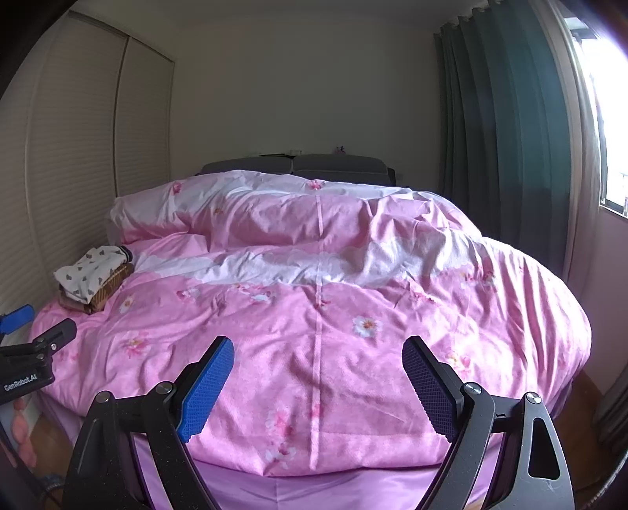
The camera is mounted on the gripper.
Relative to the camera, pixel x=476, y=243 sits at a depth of 59 centimetres.
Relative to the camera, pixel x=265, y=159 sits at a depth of 204 centimetres.
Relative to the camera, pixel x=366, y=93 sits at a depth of 202 centimetres.
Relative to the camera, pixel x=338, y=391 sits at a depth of 33 centimetres.
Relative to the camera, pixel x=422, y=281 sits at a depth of 57 centimetres.
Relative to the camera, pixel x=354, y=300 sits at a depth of 54 centimetres.
